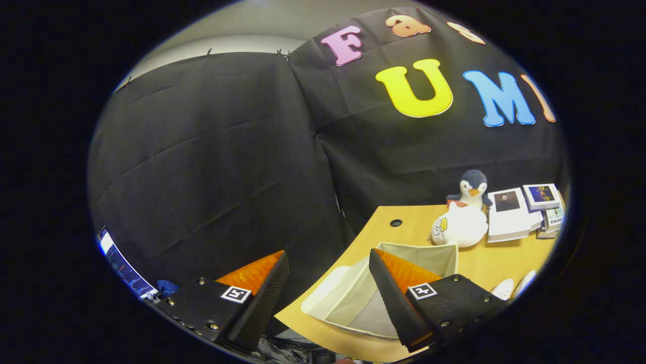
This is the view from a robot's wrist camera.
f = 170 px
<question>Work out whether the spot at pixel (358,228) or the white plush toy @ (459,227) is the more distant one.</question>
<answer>The spot at pixel (358,228)</answer>
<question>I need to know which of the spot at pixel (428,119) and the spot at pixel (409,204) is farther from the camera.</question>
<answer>The spot at pixel (409,204)</answer>
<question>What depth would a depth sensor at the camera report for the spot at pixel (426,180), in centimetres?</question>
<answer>About 71.0 centimetres</answer>
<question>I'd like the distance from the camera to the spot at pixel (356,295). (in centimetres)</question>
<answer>About 27.7 centimetres</answer>
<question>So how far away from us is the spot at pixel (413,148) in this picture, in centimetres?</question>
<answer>About 68.0 centimetres</answer>
